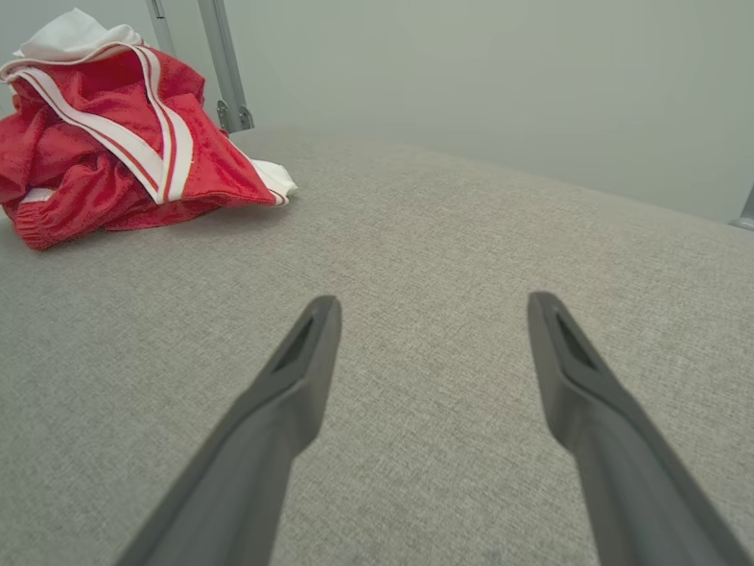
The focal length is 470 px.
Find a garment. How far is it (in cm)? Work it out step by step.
Pixel: (111, 155)
Opposite edges: (72, 237), (190, 68)
Span in pixels = √((190 - 72)² + (237 - 68)²) = 206 px
Real span ≈ 15.8 cm
Distance = focal length · real span / span in pixels = 470 · 15.8 / 206 = 36.0 cm
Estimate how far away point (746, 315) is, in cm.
25.6
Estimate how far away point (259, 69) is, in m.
0.961
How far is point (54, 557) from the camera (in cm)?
17.7
